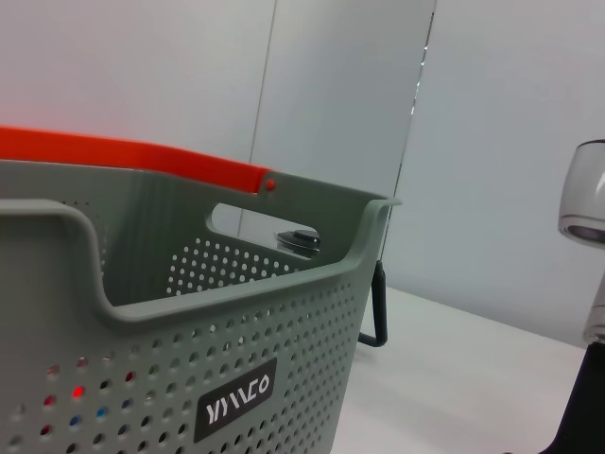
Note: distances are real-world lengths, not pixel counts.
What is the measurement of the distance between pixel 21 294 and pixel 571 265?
857 millimetres

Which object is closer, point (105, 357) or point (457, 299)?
point (105, 357)

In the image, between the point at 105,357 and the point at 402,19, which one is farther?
the point at 402,19

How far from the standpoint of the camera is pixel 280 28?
0.641 meters

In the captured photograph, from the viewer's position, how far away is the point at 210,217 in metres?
0.502

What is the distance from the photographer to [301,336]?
1.002 ft

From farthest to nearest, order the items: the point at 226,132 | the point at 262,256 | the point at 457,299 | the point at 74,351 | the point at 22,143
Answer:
the point at 457,299, the point at 226,132, the point at 262,256, the point at 22,143, the point at 74,351

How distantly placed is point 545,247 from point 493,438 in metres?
0.459

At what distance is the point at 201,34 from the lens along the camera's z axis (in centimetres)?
54.9

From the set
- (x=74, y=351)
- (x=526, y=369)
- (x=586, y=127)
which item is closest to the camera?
(x=74, y=351)

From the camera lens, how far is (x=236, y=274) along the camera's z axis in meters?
0.486

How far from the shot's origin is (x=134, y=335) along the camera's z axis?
20.1cm

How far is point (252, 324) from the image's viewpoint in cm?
26.0

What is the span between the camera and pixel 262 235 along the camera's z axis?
71.1 cm

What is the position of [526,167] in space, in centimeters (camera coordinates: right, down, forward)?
(35.0, -9.6, 88.4)

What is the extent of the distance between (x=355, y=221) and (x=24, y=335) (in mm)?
284

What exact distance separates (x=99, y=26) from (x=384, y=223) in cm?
27.8

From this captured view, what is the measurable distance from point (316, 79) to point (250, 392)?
52.3cm

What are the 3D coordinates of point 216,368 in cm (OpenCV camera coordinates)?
(-3.4, 5.8, 24.5)

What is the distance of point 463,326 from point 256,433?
592mm

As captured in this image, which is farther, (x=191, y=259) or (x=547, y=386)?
(x=547, y=386)

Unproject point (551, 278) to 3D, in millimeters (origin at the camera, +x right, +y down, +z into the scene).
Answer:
(386, 72, 880)

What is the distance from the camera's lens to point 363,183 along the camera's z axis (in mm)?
891
